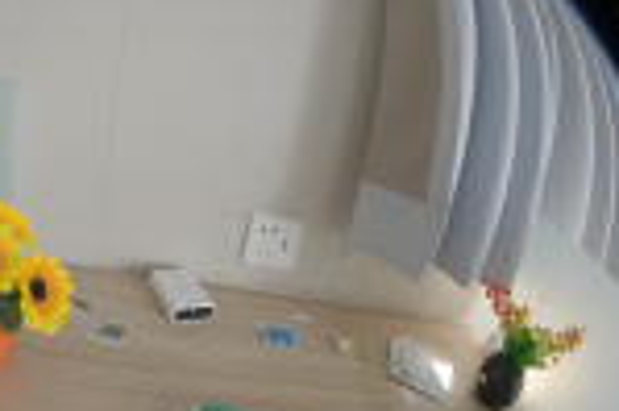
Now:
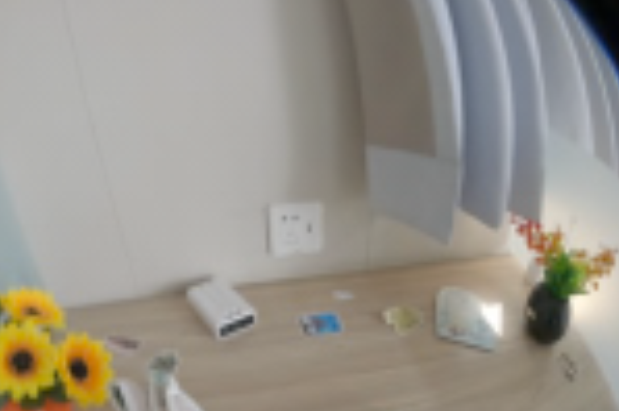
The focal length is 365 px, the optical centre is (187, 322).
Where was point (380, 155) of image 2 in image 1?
[372, 192]
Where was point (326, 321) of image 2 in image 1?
[281, 334]
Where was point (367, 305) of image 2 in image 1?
[324, 331]
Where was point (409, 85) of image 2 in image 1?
[419, 134]
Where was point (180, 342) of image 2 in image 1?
[133, 316]
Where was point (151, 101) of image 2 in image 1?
[178, 82]
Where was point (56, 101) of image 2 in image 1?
[92, 54]
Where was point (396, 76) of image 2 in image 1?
[409, 124]
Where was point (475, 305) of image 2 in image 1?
[428, 358]
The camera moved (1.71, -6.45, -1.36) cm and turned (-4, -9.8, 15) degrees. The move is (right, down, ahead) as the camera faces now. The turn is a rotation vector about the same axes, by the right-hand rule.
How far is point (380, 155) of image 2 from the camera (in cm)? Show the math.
Same point in image 1: (372, 192)
Lens distortion: too large to triangulate
Estimated depth ≈ 39.9 cm
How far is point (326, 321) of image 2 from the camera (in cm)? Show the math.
Same point in image 1: (281, 334)
Lens distortion: too large to triangulate
Estimated depth ≈ 51.4 cm
